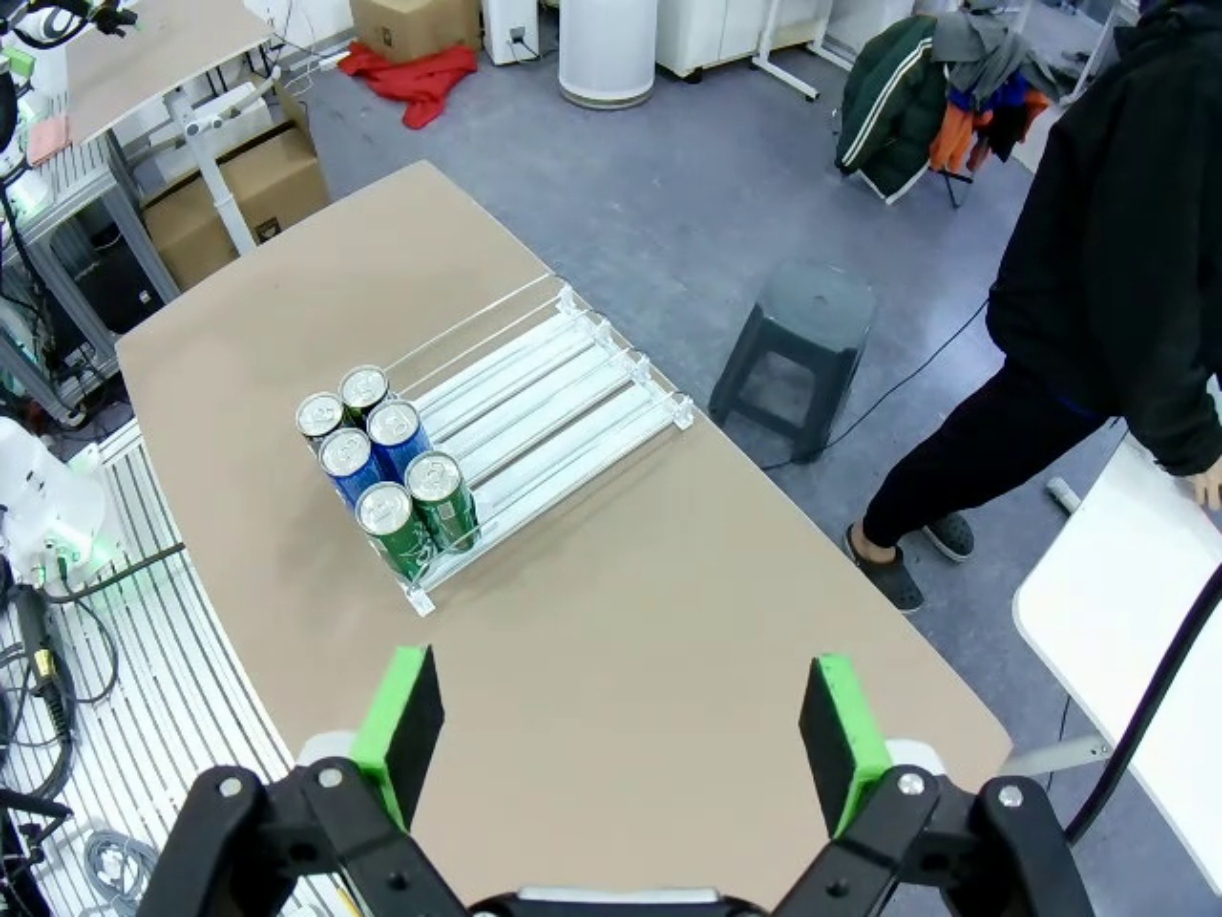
The green can at (443, 497) is roughly 49 mm across.
In reality, the grey stool is 279 mm wide.
The nearer to the camera, of the green can at (443, 497) and the grey stool, is the green can.
